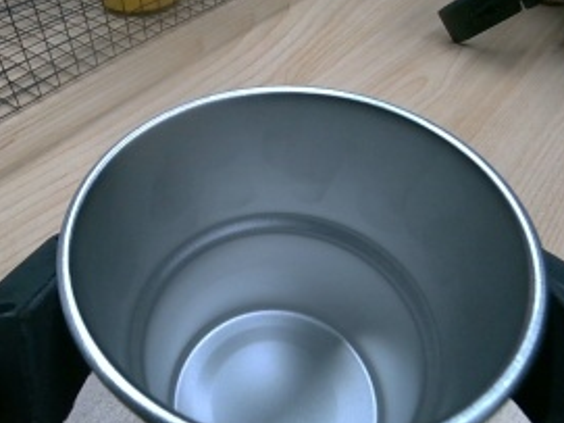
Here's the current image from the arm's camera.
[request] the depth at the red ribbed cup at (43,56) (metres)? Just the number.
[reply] No red ribbed cup in view
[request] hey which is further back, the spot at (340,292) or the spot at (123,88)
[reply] spot at (123,88)
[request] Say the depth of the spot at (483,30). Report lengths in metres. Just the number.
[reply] 0.285
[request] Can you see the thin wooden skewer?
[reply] No
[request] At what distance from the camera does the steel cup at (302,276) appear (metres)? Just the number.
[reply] 0.116
